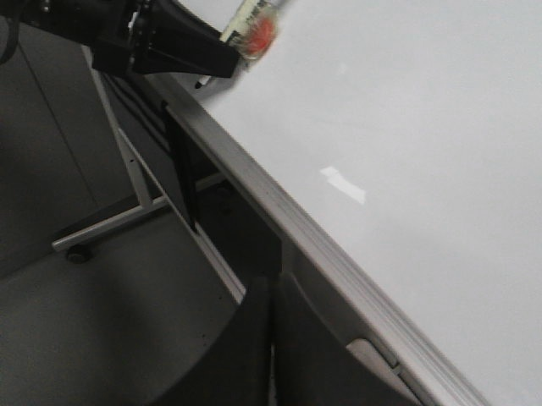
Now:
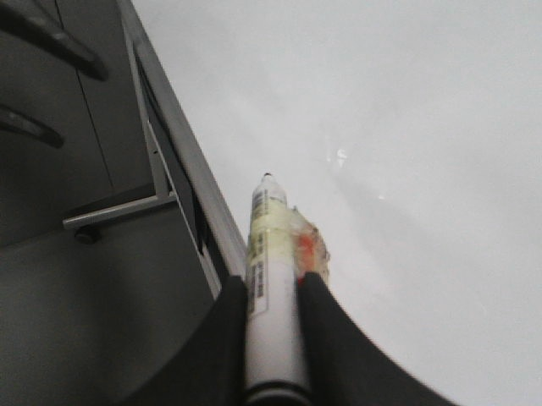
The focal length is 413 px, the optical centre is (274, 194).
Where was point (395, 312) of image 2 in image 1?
[360, 131]
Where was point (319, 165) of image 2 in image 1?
[279, 46]
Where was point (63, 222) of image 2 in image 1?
[53, 245]
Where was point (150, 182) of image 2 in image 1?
[132, 193]
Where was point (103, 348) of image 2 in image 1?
[112, 358]
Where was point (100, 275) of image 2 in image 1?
[97, 290]
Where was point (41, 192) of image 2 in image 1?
[26, 217]
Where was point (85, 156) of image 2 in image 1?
[64, 174]
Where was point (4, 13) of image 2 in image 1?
out of view
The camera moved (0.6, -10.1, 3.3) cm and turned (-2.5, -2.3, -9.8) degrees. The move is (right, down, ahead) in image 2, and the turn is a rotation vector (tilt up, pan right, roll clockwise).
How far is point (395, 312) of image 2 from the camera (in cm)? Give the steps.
Same point in image 1: (360, 131)
Lens distortion: small
With the camera's turn undone = (360, 131) rotated by (2.5, 2.3, 9.8) degrees = (389, 129)
Parallax in y = 129 - 312 = -183 px
Pixels from centre = 129 - 194 = -65 px
Depth = (focal length * move down - pixels from centre * move ahead) / parallax = (413 * (-10.1) - (-65) * 3.3) / (-183) = (-4171.3 - (-214.5)) / (-183) = -3956.8 / (-183) = 21.6 cm
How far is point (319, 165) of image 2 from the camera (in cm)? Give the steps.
Same point in image 1: (279, 46)
Lens distortion: small
With the camera's turn undone = (279, 46) rotated by (2.5, 2.3, 9.8) degrees = (323, 30)
Parallax in y = 30 - 165 = -135 px
Pixels from centre = 30 - 194 = -164 px
Depth = (focal length * move down - pixels from centre * move ahead) / parallax = (413 * (-10.1) - (-164) * 3.3) / (-135) = (-4171.3 - (-541.2)) / (-135) = -3630.1 / (-135) = 26.9 cm
